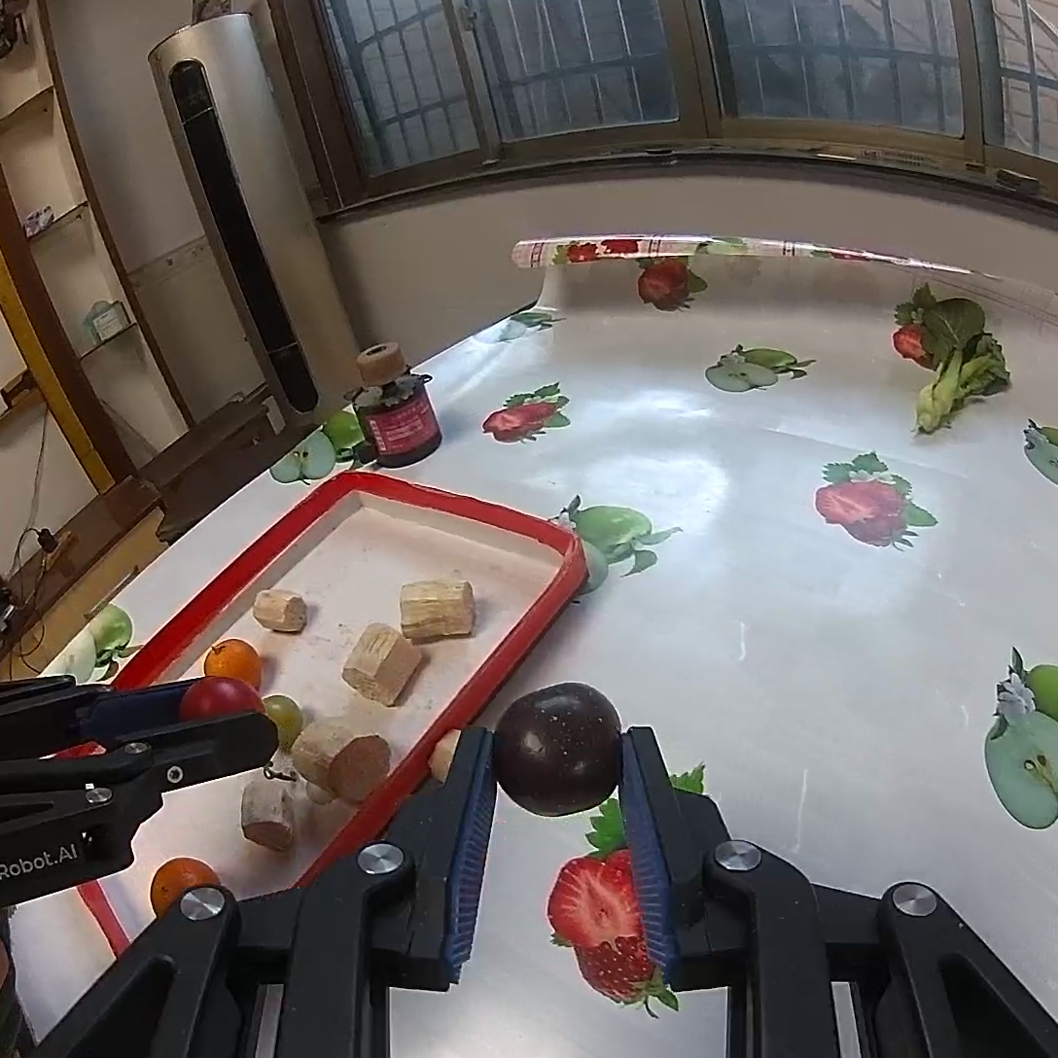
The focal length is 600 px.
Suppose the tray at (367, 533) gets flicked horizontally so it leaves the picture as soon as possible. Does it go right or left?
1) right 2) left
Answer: 2
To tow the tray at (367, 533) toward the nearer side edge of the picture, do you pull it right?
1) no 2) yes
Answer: 1
